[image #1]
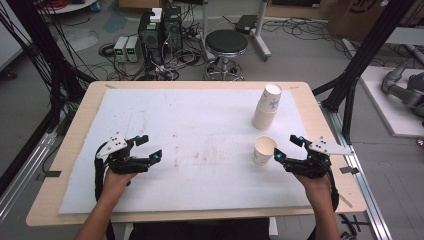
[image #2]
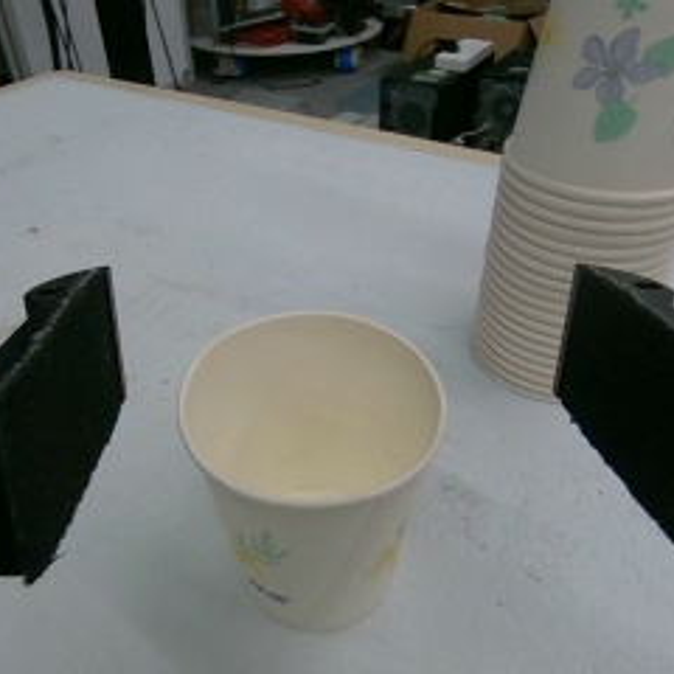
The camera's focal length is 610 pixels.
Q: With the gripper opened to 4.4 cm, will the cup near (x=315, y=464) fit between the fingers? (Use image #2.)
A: No
